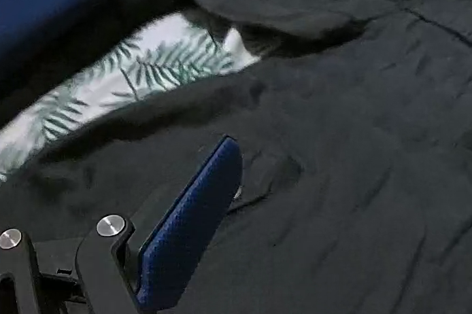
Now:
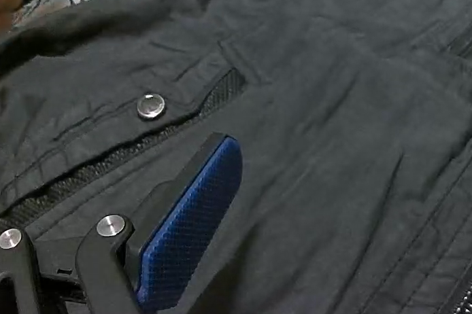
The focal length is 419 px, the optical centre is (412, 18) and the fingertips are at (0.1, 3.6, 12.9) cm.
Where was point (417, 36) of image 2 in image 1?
[437, 132]
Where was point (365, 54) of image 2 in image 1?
[396, 148]
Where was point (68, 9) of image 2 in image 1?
[135, 95]
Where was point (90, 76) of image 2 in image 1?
[168, 160]
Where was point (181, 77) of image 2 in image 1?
[248, 165]
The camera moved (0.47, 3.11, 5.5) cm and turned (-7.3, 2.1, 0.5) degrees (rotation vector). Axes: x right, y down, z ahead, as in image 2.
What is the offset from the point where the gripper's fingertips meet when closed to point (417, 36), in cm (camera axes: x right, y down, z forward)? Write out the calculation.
Same point in image 1: (437, 132)
Lens distortion: too large to triangulate
Estimated depth ≈ 22.5 cm
Right of the camera = (x − centre x) × depth ÷ focal length = (417 − 412) × 22.5 ÷ 419 = 0.3 cm
Down from the camera = (y − centre y) × depth ÷ focal length = (36 − 18) × 22.5 ÷ 419 = 1.0 cm
Offset = (right, down, depth) − fingertips = (0.3, 1.0, 22.5) − (0.1, 3.6, 12.9) = (0.2, -2.6, 9.6) cm
Between the fingers? no
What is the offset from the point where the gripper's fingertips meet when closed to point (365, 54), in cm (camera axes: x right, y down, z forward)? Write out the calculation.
Same point in image 1: (396, 148)
Lens distortion: too large to triangulate
Estimated depth ≈ 20.7 cm
Right of the camera = (x − centre x) × depth ÷ focal length = (365 − 412) × 20.7 ÷ 419 = -2.3 cm
Down from the camera = (y − centre y) × depth ÷ focal length = (54 − 18) × 20.7 ÷ 419 = 1.8 cm
Offset = (right, down, depth) − fingertips = (-2.3, 1.8, 20.7) − (0.1, 3.6, 12.9) = (-2.4, -1.8, 7.8) cm
Between the fingers? no
